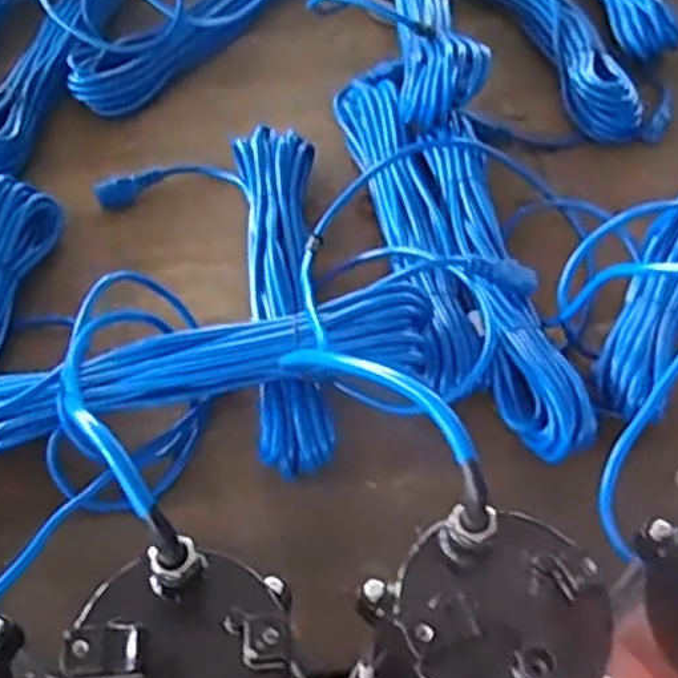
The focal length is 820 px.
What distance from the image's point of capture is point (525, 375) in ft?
2.008

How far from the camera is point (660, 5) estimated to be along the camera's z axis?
2.918 ft

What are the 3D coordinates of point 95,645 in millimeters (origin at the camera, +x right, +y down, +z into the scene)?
(-92, 116, 303)

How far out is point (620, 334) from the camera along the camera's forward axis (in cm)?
62.5

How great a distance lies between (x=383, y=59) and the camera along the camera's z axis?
0.907 m

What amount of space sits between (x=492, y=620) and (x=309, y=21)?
31.16 inches

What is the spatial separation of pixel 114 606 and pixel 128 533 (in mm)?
296

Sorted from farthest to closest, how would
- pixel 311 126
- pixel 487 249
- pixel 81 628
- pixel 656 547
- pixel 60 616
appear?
1. pixel 311 126
2. pixel 487 249
3. pixel 60 616
4. pixel 656 547
5. pixel 81 628

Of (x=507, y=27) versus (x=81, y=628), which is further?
(x=507, y=27)

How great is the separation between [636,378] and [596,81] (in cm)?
33.8

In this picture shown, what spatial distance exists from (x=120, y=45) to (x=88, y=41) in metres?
0.033

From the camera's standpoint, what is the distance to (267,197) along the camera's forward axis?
723 millimetres

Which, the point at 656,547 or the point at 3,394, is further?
the point at 3,394

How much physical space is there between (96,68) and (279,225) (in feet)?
0.970

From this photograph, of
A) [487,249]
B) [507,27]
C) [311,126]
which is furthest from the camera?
[507,27]

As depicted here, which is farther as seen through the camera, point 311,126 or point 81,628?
point 311,126

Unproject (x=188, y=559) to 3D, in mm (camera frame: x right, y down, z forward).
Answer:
(-59, 86, 315)

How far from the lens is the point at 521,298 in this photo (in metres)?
0.647

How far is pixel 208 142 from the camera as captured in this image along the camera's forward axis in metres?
0.833

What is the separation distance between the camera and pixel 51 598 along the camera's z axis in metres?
0.551

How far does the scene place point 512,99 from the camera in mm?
904

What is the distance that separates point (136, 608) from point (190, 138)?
1.988 feet

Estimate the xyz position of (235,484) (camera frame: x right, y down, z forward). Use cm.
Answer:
(-7.9, 11.1, 62.2)
